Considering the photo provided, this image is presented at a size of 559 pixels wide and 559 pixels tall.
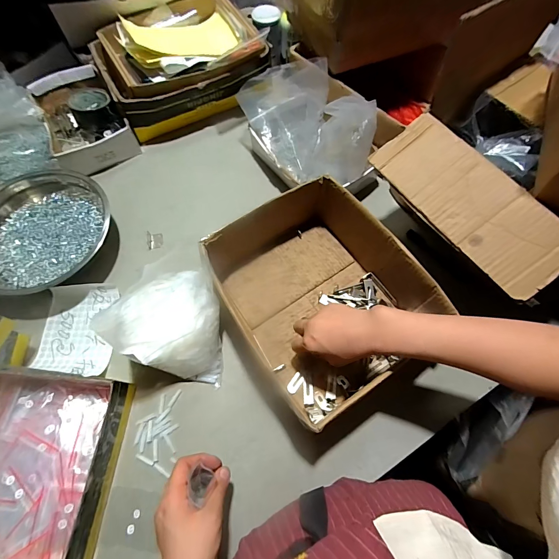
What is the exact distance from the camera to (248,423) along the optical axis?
0.48 metres

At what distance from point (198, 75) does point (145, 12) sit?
0.22m

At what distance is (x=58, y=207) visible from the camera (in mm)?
624

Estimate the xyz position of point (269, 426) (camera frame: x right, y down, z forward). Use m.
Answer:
(-0.015, 0.224, 0.480)

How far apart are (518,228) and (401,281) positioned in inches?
6.42

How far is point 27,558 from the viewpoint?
1.281ft

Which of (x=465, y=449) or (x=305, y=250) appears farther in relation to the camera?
(x=465, y=449)

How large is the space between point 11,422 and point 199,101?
669 millimetres

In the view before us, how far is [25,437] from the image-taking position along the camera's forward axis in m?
0.44

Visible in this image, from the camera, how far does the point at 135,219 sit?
63.1 centimetres

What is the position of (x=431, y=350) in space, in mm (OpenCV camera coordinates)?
(167, 78, 345)

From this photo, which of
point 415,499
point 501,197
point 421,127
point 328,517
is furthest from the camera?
point 421,127

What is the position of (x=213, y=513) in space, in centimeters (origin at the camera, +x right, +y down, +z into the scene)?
(-7.1, 25.3, 34.0)

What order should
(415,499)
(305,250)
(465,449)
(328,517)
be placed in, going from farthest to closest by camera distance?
(465,449) → (305,250) → (415,499) → (328,517)

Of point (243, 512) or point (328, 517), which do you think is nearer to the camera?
point (328, 517)

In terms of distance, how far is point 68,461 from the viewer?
1.393 feet

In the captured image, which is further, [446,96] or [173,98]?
[173,98]

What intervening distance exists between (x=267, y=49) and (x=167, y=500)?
0.81m

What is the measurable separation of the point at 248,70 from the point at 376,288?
0.55 meters

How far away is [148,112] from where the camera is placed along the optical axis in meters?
0.65

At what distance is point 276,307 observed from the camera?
0.56m

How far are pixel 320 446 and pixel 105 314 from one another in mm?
378

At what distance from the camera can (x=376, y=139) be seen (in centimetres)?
58.2
